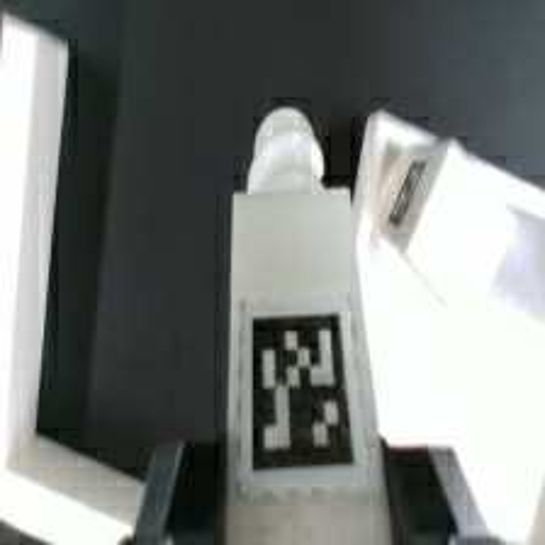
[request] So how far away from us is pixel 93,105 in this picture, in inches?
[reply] 9.4 inches.
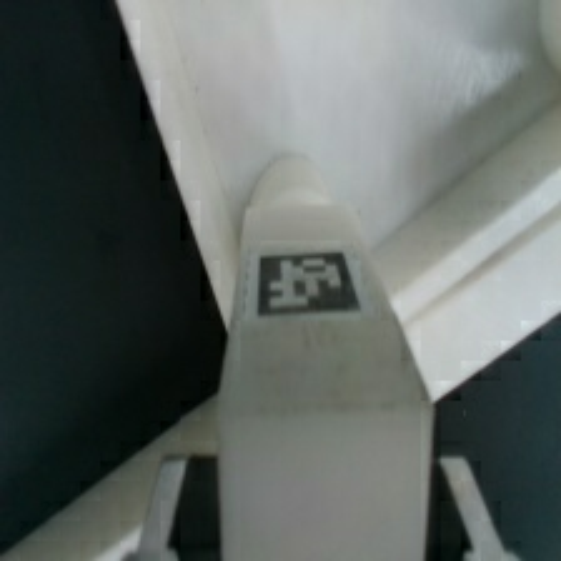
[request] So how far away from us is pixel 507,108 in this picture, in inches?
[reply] 5.9 inches.
